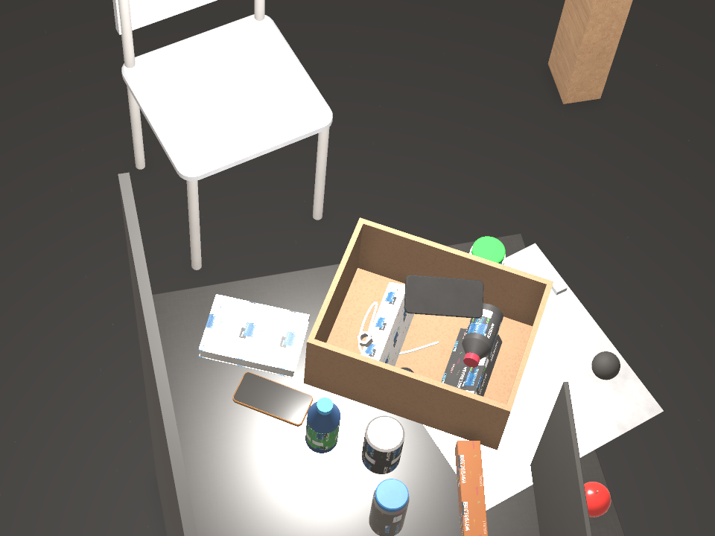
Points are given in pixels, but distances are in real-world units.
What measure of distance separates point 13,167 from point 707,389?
2.050 metres

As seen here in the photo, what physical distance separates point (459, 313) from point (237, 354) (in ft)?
1.456

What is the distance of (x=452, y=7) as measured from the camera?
4672 millimetres

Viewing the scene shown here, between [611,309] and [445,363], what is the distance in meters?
1.296

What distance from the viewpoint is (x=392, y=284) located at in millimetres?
2925

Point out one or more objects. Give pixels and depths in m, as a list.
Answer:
- block (558, 285): 3.049 m
- ball (605, 365): 2.913 m

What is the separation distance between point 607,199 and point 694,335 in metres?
0.492

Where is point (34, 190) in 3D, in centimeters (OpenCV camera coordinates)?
(-92.0, -22.2, 421.0)

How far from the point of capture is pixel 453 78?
452.2 centimetres

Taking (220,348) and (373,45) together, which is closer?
(220,348)

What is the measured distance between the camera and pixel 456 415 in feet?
9.183

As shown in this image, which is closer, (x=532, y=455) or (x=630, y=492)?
(x=532, y=455)

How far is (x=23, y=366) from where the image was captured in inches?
154.18

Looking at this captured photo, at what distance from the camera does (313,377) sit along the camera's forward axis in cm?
287.4

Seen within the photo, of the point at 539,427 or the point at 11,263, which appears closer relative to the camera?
the point at 539,427

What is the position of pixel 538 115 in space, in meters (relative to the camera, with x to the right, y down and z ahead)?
(0.549, -0.463, 4.470)

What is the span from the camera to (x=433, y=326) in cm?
299.1

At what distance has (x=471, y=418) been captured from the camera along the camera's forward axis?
278.8 cm
